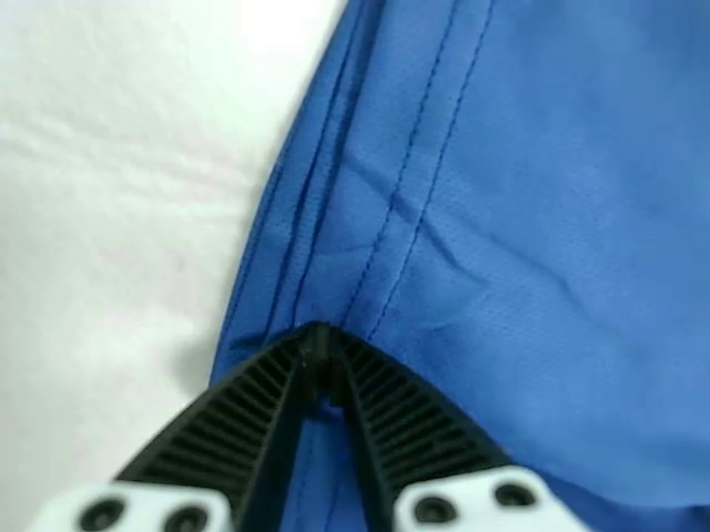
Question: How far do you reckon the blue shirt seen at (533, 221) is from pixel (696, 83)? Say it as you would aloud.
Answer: four centimetres

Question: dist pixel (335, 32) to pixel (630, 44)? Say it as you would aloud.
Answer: six centimetres

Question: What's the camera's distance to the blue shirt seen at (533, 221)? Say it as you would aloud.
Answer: eleven centimetres

